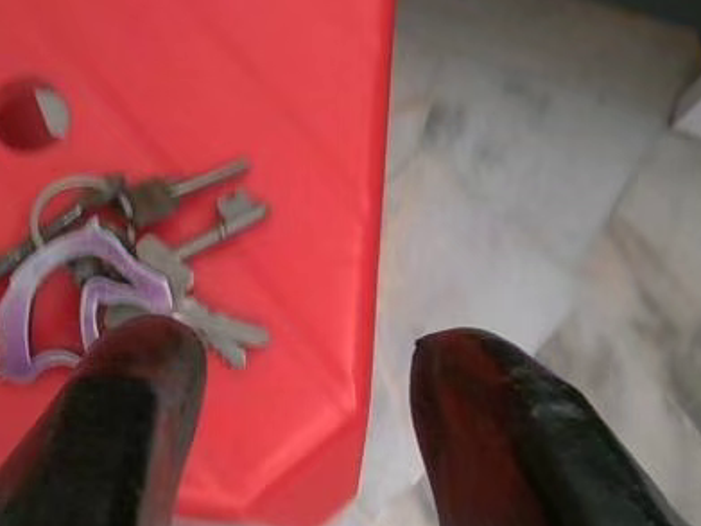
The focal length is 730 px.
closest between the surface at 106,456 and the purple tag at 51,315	surface at 106,456
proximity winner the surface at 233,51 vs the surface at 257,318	surface at 257,318
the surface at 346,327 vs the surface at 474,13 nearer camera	surface at 346,327
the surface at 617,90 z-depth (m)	0.874
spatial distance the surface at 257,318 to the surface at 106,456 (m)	0.191
